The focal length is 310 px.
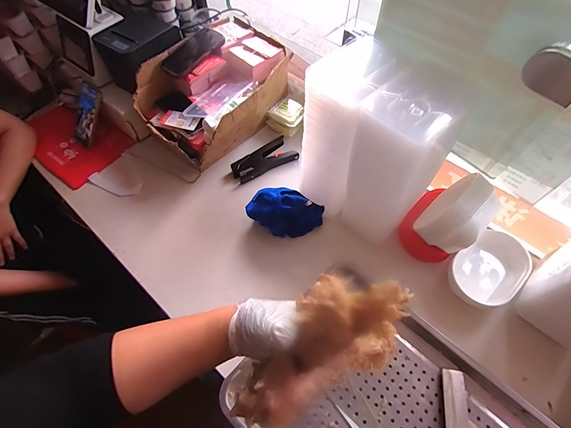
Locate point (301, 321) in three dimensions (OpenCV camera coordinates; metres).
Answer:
(0.016, 0.105, 0.304)

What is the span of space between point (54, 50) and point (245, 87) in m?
0.592

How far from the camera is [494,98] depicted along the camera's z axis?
1.692 feet

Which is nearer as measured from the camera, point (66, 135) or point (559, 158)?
point (559, 158)

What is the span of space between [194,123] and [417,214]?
0.558 metres

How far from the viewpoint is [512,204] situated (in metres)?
0.658

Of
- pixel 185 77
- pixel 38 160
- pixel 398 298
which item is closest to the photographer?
pixel 398 298

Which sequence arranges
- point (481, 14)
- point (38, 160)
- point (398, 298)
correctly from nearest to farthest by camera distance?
point (398, 298) → point (481, 14) → point (38, 160)

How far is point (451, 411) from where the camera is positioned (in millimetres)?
507

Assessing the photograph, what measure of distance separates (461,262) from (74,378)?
681mm

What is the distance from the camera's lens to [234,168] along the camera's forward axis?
78.7cm

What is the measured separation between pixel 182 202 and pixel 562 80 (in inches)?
28.80

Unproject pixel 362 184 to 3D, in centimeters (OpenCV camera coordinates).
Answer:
(14.5, -5.7, 59.6)

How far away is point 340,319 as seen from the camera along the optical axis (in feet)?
0.915

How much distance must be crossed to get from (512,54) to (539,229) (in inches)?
14.92

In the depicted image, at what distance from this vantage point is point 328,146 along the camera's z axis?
0.591 meters

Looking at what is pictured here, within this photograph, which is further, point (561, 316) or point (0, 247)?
point (0, 247)

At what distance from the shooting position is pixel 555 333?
0.579m

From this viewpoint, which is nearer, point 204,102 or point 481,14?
point 481,14

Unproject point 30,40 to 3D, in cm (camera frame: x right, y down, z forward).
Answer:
(-68.1, -46.3, 83.8)

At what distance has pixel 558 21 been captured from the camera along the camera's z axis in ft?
1.358

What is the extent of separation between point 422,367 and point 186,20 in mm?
1009

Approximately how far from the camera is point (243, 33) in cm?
82.2
